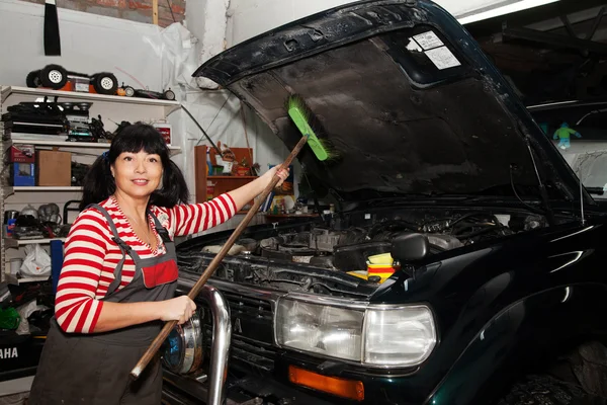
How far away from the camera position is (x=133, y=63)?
5.75 metres

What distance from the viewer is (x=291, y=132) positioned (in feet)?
9.57

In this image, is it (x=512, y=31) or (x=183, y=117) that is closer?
(x=512, y=31)

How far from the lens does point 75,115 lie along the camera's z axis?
4.89 meters

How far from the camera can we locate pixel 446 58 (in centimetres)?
187

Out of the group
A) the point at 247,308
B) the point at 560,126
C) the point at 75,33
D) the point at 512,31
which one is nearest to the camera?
the point at 247,308

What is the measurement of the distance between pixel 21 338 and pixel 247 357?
8.53 feet

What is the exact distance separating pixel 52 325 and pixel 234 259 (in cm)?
76

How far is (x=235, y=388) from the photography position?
5.84 feet

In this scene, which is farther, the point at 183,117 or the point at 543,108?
the point at 183,117

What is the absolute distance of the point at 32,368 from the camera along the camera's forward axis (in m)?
3.63

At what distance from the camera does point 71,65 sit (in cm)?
536

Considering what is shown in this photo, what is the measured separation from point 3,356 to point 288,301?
9.61 ft

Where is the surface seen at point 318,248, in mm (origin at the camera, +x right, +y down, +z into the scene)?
(81, 253, 2672)

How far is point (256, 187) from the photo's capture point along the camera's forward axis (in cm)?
224

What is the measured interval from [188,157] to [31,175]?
5.46ft

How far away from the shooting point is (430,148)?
8.28 ft

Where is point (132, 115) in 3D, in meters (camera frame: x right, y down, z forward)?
(-1.99, -1.01, 5.65)

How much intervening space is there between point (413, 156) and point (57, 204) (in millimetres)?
4161

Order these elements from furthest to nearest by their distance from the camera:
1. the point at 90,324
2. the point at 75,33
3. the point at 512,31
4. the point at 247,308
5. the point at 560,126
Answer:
the point at 75,33
the point at 512,31
the point at 560,126
the point at 247,308
the point at 90,324

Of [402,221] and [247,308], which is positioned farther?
[402,221]

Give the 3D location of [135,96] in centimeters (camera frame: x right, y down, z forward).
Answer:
(-183, -115, 529)

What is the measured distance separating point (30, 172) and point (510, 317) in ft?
15.0
